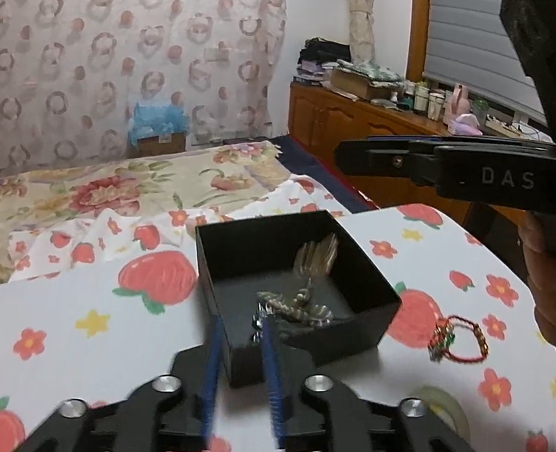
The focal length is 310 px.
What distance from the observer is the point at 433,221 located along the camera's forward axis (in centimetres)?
43.1

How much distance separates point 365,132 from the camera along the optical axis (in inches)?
65.37

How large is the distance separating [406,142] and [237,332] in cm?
18.8

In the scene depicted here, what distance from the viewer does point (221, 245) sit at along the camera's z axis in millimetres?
270

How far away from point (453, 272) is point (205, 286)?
11.50 inches

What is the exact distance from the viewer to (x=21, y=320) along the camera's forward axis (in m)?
0.20

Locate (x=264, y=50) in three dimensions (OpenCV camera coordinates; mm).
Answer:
(-64, -1216, 1896)

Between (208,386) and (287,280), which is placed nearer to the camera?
(208,386)

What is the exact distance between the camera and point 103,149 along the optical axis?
1.75 metres

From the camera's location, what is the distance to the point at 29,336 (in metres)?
0.19

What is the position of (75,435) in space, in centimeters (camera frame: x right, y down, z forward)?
(-4.2, 4.4, 4.4)

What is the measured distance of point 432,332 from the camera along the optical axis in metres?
0.26

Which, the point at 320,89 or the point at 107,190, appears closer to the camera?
the point at 107,190

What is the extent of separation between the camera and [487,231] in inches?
55.12

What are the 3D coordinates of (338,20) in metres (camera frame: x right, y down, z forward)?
(0.506, -1.581, 1.985)

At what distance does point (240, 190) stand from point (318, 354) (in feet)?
2.99

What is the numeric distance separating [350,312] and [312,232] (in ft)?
0.28

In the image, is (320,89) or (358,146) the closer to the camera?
(358,146)

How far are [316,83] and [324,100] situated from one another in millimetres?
204

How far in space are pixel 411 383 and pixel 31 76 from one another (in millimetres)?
2137

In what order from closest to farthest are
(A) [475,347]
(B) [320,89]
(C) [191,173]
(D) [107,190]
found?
(A) [475,347] < (D) [107,190] < (C) [191,173] < (B) [320,89]

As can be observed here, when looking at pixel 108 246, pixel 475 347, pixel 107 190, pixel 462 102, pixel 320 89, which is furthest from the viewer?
pixel 320 89

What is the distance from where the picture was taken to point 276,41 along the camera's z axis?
190.8 centimetres
